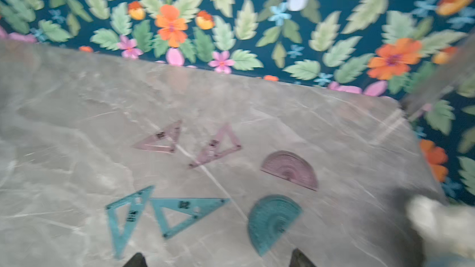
Seen from the camera, is the motion right or left when the hand shifts sideways from where the pink ruler at (169,133) is to where the teal protractor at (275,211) is? Answer: Right.
After rotating the image 180 degrees, is the teal protractor on the left or right of the pink ruler at (169,133)? Answer: Left.
If the photo were read like a map with north at the top, which of the teal protractor or the pink ruler at (169,133) would be further north? Answer: The pink ruler.
If the photo were flipped upside down, which of the teal triangular ruler at (137,198) or the pink ruler at (169,133) would end up nearer the top edge? Answer: The teal triangular ruler.
